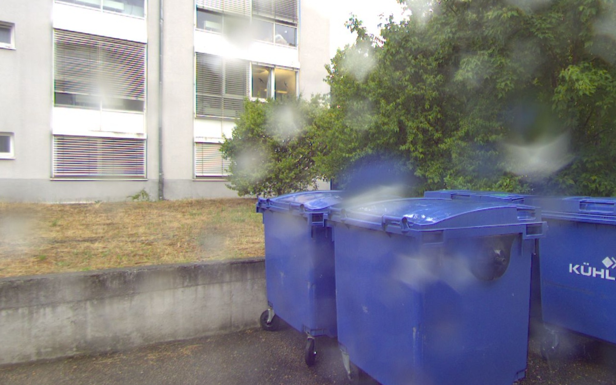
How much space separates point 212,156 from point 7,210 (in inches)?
320

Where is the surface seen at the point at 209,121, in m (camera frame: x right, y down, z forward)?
(-3.58, -2.51, 17.66)

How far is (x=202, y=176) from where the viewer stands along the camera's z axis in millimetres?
17454

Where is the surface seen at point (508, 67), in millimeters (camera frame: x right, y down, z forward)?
(2991, -1792, 6926)

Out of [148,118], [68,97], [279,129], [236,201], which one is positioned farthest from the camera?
[148,118]

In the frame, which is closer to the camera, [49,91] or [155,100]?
[49,91]

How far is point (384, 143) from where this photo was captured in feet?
31.0

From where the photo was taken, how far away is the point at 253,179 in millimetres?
15030

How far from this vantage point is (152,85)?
54.0 feet

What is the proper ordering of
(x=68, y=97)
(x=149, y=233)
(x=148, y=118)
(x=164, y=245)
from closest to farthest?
(x=164, y=245)
(x=149, y=233)
(x=68, y=97)
(x=148, y=118)

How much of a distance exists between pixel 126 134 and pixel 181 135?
1.80 m

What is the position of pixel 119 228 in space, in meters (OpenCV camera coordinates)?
(-2.85, 0.51, 7.50)

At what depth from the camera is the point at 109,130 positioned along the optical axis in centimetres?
1564

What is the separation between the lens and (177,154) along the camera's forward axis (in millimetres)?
16962

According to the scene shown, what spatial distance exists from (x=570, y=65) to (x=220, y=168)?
43.8ft

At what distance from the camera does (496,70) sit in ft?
22.7

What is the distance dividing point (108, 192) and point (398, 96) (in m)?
11.1

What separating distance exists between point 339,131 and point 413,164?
7.67 ft

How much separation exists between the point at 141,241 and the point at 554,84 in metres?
6.60

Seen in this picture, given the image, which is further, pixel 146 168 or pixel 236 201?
pixel 146 168

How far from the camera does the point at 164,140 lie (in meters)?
16.7

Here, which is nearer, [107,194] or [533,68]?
[533,68]

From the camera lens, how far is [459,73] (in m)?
6.93
